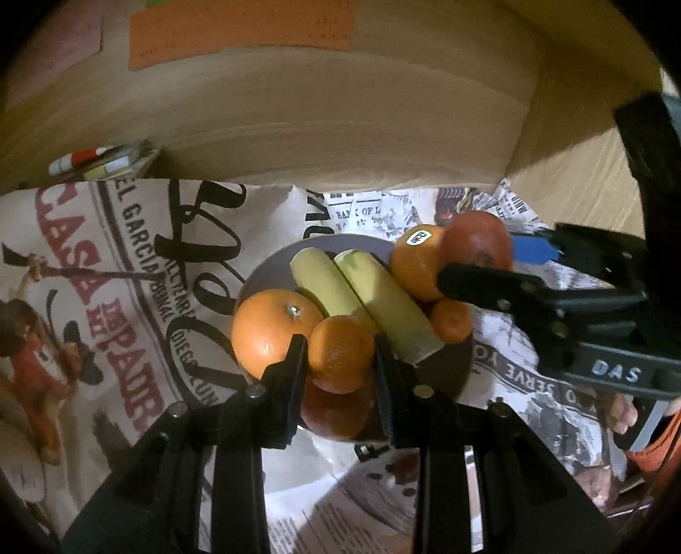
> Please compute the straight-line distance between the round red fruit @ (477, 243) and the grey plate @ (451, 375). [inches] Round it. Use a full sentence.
The distance separating the round red fruit @ (477, 243) and the grey plate @ (451, 375) is roughly 4 inches.
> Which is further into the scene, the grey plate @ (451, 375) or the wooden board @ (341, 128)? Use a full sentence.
From the camera's viewpoint, the farther of the grey plate @ (451, 375) and the wooden board @ (341, 128) is the wooden board.
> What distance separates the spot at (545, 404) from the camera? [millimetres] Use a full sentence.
The camera sees the spot at (545, 404) at a depth of 165 millimetres.
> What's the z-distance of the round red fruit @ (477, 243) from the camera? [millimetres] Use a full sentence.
The z-distance from the camera to the round red fruit @ (477, 243) is 117 millimetres.
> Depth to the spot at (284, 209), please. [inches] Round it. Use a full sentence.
Relative to the camera, the spot at (284, 209) sits at a depth of 10 inches.
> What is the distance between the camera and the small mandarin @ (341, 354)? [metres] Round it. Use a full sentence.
The camera is separated from the small mandarin @ (341, 354) by 0.10 metres.
